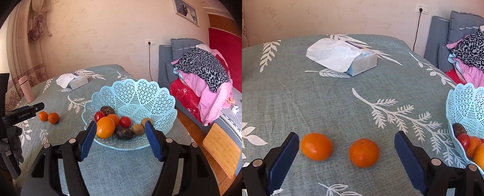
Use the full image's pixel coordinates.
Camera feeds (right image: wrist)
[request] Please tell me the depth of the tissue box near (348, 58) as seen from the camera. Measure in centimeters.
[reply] About 29.9 centimeters
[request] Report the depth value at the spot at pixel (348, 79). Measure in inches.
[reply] About 12.5 inches
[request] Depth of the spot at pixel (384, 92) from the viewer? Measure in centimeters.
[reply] About 30.1 centimeters
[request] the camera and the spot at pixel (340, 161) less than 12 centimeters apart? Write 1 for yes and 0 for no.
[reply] 0
